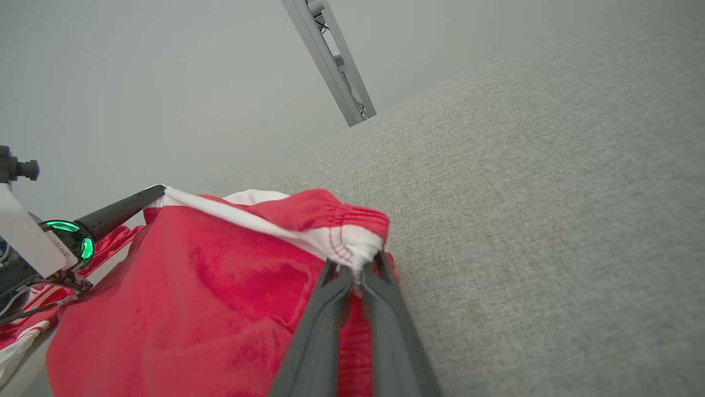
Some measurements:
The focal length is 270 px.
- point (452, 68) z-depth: 52.8cm
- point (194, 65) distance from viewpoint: 52.2cm
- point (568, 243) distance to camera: 9.8cm
